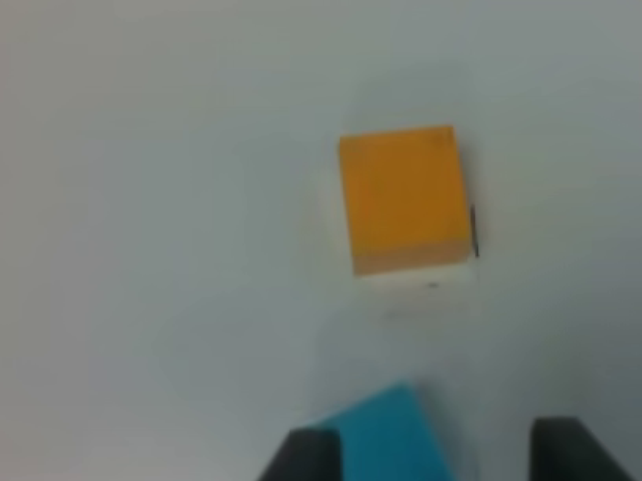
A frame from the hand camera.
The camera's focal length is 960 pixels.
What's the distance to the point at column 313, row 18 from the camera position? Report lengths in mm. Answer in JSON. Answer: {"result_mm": 374}
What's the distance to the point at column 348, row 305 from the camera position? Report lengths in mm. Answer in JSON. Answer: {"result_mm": 343}
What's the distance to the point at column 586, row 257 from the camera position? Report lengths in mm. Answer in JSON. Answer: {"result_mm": 344}
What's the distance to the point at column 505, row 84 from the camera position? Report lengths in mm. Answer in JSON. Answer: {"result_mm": 364}
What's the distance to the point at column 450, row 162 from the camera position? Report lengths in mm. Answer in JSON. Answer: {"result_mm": 316}
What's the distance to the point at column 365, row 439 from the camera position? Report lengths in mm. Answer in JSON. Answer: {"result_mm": 294}
